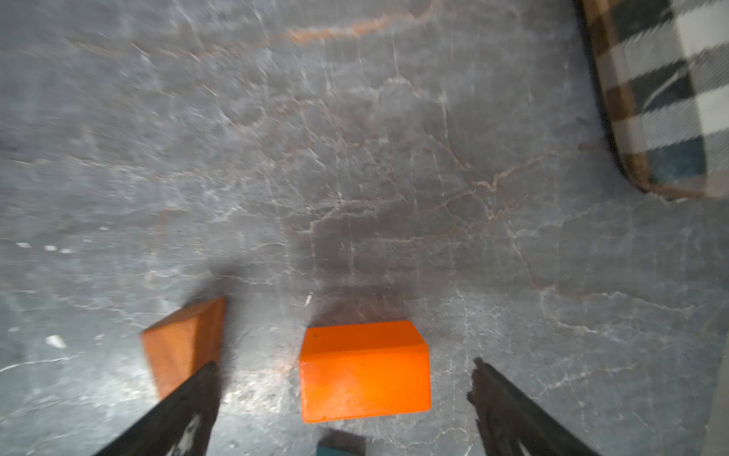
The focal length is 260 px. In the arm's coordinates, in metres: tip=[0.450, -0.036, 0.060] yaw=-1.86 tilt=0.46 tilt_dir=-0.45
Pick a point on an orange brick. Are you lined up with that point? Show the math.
Orange brick: pixel (363, 364)
Spot straight below the gripper: (348, 342)
Gap right in the picture: about 0.006 m
Gap up in the picture: about -0.007 m
Picture right, in the arm's axes = (cos(yaw), sin(yaw)) = (cos(-1.86), sin(-1.86)) = (-0.285, -0.958)
Picture up, in the arm's axes = (-sin(yaw), cos(yaw)) = (0.958, -0.285)
Move = gap right * picture right + gap up * picture up = 0.006 * (-0.285, -0.958) + (-0.007) * (0.958, -0.285) = (-0.008, -0.004) m
Goal = tip + move = (0.450, -0.036) + (-0.008, -0.004) = (0.442, -0.040) m
Length of the move = sqrt((-0.008)^2 + (-0.004)^2) = 0.009 m
Lined up (within 0.02 m)? 0.009 < 0.02, so yes
